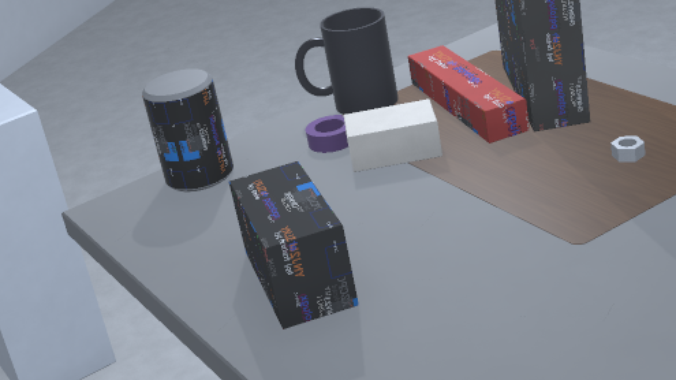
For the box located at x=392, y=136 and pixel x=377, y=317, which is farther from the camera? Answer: The box located at x=392, y=136.
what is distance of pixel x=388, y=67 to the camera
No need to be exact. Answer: Approx. 1.2 metres.
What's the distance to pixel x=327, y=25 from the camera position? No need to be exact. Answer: Approx. 1.2 metres.
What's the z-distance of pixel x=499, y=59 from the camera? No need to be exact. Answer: Approx. 1.3 metres.
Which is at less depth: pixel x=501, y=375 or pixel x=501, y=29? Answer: Pixel x=501, y=375.
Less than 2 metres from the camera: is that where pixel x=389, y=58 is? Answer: Yes.
